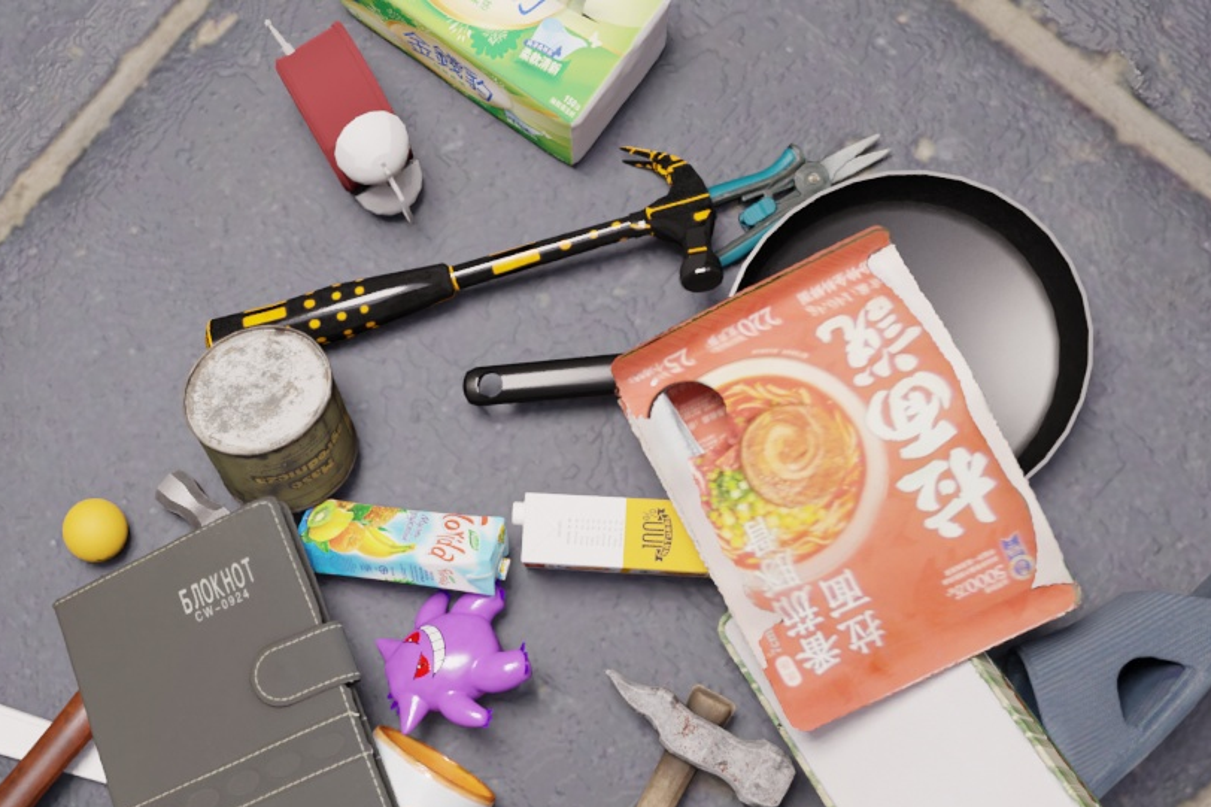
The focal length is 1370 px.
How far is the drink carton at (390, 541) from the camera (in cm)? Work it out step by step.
Edge pixels: (299, 534), (507, 555)
True size parallel to the image plane ≈ 12.6 cm
Apparent size = √((507 - 299)² + (555 - 534)²) = 209 px
Distance from the camera = focal length · true size / apparent size = 1370 · 12.6 / 209 = 82.6 cm
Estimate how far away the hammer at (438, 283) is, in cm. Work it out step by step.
Edge pixels: (207, 325), (716, 254)
True size parallel to the image plane ≈ 31.5 cm
Apparent size = √((716 - 207)² + (325 - 254)²) = 514 px
Distance from the camera = focal length · true size / apparent size = 1370 · 31.5 / 514 = 84.0 cm
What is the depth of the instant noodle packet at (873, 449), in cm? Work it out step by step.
Edge pixels: (745, 289), (946, 668)
True size parallel to the image plane ≈ 22.9 cm
Apparent size = √((946 - 745)² + (668 - 289)²) = 429 px
Distance from the camera = focal length · true size / apparent size = 1370 · 22.9 / 429 = 73.1 cm
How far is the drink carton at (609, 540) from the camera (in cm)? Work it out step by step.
Edge pixels: (511, 522), (687, 532)
True size parallel to the image plane ≈ 10.5 cm
Apparent size = √((687 - 511)² + (532 - 522)²) = 176 px
Distance from the camera = focal length · true size / apparent size = 1370 · 10.5 / 176 = 81.7 cm
